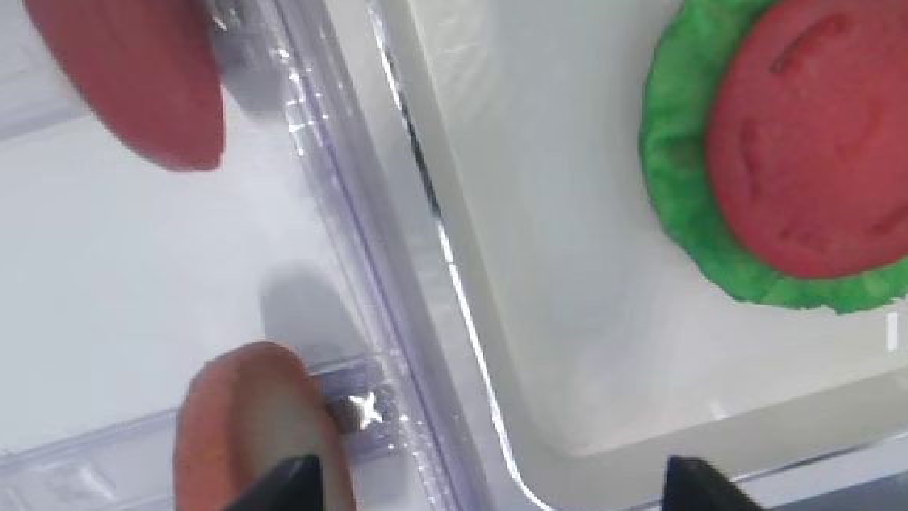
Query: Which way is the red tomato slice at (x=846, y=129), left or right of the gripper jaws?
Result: right
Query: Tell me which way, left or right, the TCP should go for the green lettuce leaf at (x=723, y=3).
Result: right
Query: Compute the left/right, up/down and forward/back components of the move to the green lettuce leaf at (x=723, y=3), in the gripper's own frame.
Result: 6.2 centimeters to the right, 7.2 centimeters up, 11.4 centimeters forward
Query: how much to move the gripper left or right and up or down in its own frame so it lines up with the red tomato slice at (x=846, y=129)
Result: 9.6 centimeters to the right, 4.1 centimeters up
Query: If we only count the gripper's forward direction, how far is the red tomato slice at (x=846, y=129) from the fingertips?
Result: roughly 10.4 centimeters
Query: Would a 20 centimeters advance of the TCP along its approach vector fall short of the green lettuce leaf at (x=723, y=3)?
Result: no
